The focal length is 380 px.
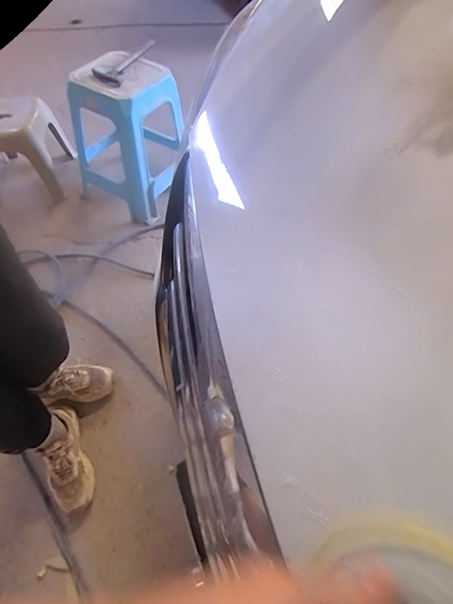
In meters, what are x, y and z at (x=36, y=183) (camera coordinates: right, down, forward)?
(-0.900, -0.559, 1.790)

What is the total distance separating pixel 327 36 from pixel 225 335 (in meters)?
0.422

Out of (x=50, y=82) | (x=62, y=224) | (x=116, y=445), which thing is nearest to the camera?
(x=116, y=445)

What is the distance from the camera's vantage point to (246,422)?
0.867 ft

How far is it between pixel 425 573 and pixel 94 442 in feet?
3.577

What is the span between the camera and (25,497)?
100.0 cm

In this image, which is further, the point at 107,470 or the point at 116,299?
the point at 116,299

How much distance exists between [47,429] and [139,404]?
277mm

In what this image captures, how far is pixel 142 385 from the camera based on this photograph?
116.4 cm

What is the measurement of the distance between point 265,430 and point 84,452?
100.5cm

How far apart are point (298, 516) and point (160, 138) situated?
5.641 ft

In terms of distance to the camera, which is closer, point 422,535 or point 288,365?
point 422,535

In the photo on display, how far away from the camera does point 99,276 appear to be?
1.420 meters

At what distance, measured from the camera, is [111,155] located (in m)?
1.842

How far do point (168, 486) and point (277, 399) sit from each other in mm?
897

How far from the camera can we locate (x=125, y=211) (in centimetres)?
154.8

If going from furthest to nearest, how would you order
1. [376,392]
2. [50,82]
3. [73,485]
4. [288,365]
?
[50,82] > [73,485] > [288,365] > [376,392]

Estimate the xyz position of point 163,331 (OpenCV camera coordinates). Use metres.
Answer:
(-0.087, 0.041, 0.522)

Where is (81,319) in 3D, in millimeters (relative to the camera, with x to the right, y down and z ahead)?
(-498, 61, 1293)

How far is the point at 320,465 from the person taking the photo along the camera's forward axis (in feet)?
0.749

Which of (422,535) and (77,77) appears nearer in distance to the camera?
(422,535)

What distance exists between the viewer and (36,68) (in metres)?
2.236

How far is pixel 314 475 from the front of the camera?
8.95 inches
